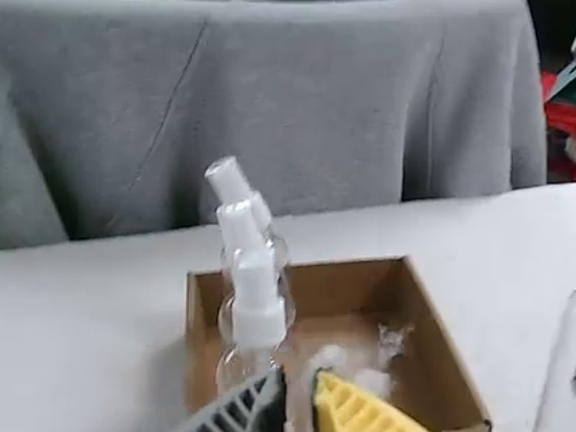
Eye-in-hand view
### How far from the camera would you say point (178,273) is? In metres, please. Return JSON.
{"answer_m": 0.518}

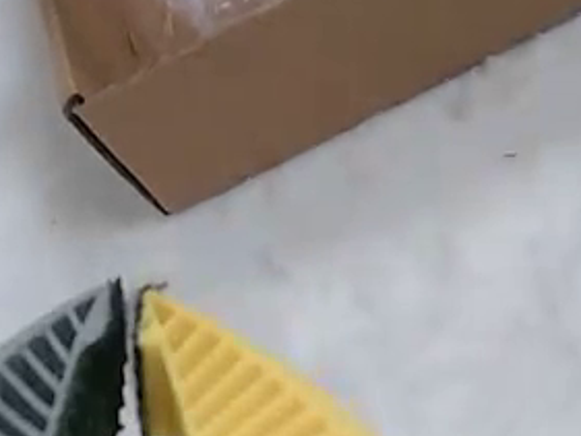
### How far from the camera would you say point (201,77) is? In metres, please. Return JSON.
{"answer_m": 0.225}

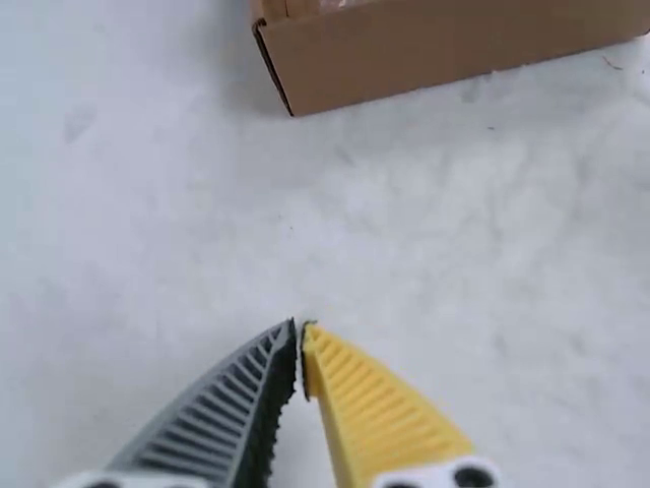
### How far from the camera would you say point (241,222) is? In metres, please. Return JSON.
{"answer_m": 0.217}

